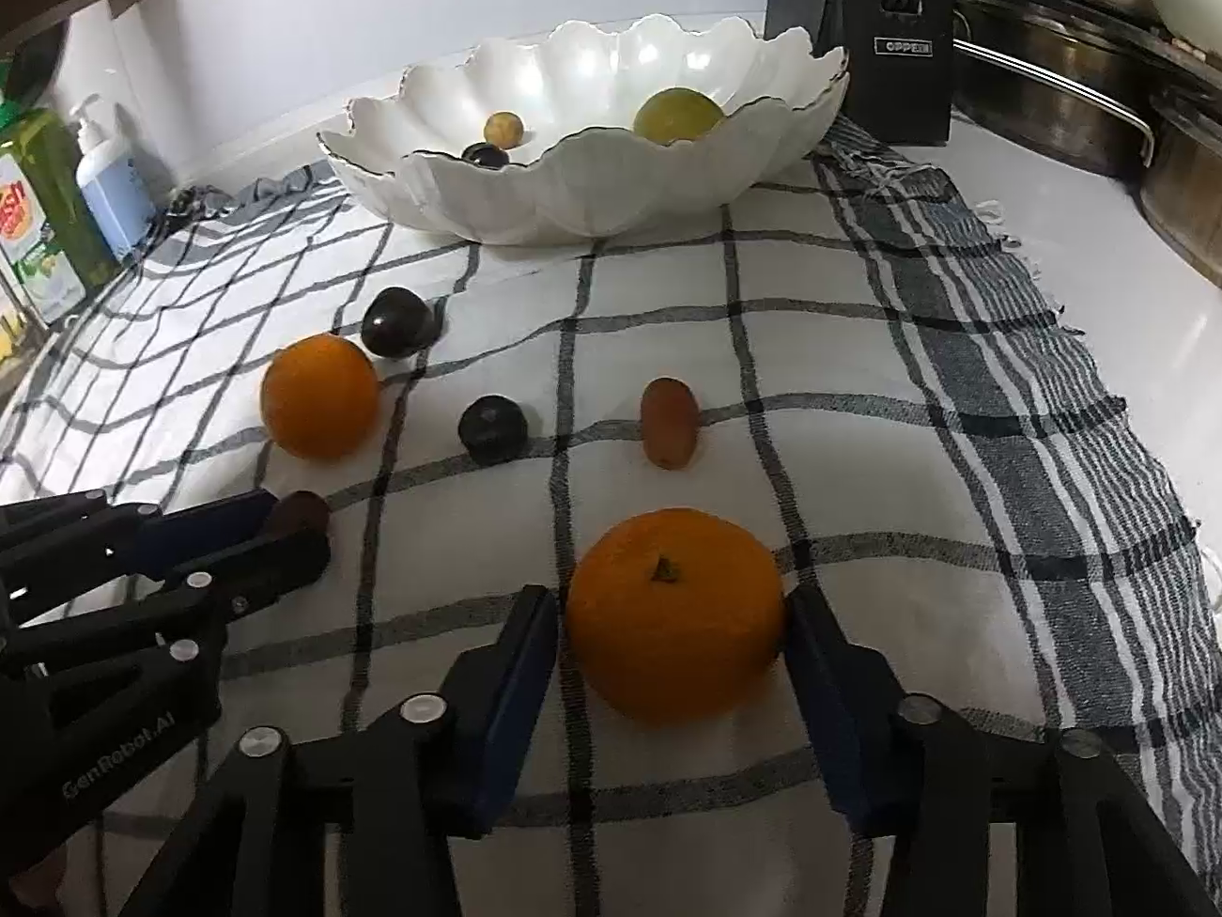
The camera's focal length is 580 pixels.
* **Euclidean the orange seen at (673, 598)–the checked cloth seen at (930, 450):** 10 centimetres
* **the small yellow fruit seen at (502, 128)–the green fruit seen at (673, 115) distance:** 14 centimetres
* **the orange seen at (673, 598) grasp width:** 4 centimetres
* **the green fruit seen at (673, 115) depth:** 24 centimetres
